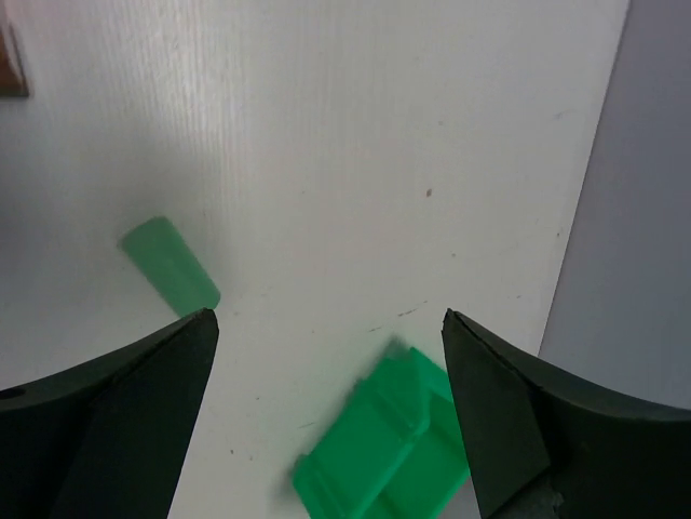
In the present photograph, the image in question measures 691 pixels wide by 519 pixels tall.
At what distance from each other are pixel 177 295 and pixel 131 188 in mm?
66

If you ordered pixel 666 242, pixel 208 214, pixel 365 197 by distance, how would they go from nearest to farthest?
pixel 208 214 → pixel 365 197 → pixel 666 242

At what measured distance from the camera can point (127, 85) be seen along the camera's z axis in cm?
21.7

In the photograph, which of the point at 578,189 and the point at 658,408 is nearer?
the point at 658,408

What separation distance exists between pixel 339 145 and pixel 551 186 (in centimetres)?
25.3

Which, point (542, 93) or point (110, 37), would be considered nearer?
point (110, 37)

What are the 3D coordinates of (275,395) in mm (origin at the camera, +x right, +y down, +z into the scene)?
(-58, 106, 348)

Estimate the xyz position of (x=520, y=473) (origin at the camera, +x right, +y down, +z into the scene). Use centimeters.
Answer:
(3.4, 4.1, 8.2)

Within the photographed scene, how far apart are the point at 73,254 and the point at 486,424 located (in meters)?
0.233

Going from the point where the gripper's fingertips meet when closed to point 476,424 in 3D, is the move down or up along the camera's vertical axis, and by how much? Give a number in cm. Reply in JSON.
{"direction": "down", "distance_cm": 2.5}

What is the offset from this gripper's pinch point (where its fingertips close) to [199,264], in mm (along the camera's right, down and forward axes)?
(-82, -18, 104)

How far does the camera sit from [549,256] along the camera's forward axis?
18.65 inches

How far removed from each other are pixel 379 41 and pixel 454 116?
3.47 inches

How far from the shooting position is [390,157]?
1.039 feet

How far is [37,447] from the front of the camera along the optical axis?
0.209ft

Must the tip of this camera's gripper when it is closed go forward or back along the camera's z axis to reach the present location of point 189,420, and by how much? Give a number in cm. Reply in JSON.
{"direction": "back", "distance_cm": 2.5}

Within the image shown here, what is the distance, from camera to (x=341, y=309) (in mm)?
349

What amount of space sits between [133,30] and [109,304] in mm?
152

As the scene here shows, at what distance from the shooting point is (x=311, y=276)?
1.055ft

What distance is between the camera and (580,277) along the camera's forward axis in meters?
0.482

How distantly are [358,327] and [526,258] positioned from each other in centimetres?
21.2

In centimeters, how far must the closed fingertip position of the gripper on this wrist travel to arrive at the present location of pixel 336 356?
22.6

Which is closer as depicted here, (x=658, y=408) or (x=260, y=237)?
(x=658, y=408)

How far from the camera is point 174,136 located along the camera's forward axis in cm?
23.8

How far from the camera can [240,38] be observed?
0.235 m

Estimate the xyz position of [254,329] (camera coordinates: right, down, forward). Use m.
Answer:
(-0.068, 0.047, 0.313)

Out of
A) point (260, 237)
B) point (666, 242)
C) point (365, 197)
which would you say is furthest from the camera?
point (666, 242)
